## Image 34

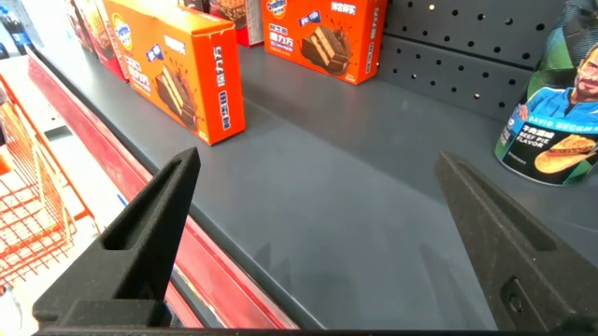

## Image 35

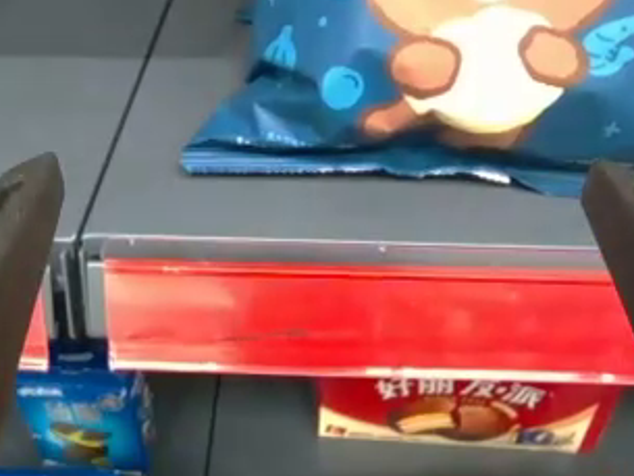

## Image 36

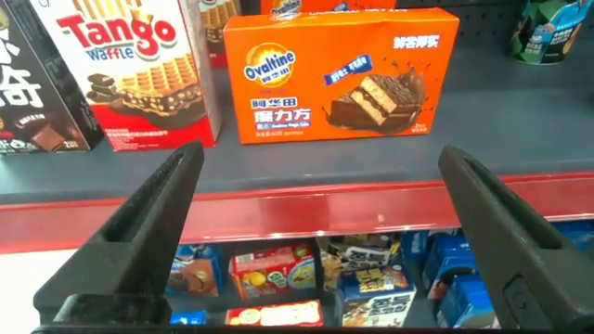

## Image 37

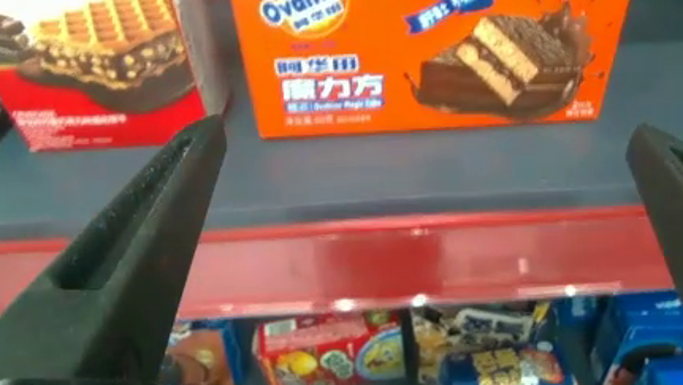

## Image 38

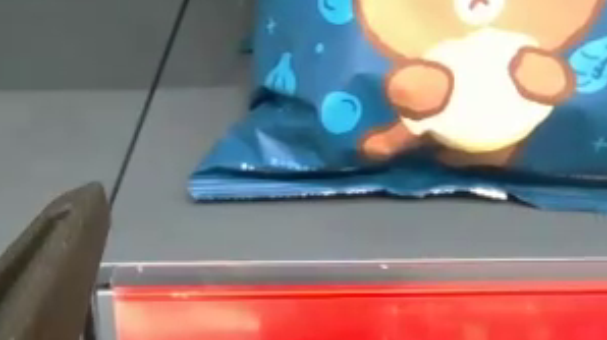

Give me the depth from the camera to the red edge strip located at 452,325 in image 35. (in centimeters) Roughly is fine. 23 cm
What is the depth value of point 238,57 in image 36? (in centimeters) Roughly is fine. 21 cm
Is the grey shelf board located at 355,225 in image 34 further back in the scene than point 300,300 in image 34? Yes
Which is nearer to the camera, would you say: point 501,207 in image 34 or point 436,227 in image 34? Point 501,207 in image 34
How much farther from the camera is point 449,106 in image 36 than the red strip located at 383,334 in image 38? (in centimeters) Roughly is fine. 9 cm
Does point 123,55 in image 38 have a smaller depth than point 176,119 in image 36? No
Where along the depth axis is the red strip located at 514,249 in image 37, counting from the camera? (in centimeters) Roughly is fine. 21 cm
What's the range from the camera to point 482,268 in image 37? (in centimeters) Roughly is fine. 21 cm
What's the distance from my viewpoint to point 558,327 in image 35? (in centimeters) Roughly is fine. 23 cm
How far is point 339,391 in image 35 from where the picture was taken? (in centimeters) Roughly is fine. 58 cm
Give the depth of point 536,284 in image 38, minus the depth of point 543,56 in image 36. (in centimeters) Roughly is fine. -18 cm
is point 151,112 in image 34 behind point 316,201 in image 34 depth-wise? Yes
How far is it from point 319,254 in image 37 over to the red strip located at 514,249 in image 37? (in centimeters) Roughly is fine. 8 cm
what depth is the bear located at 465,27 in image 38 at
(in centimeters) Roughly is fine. 22 cm
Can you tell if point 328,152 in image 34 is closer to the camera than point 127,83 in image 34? Yes
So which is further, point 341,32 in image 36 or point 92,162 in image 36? Point 92,162 in image 36
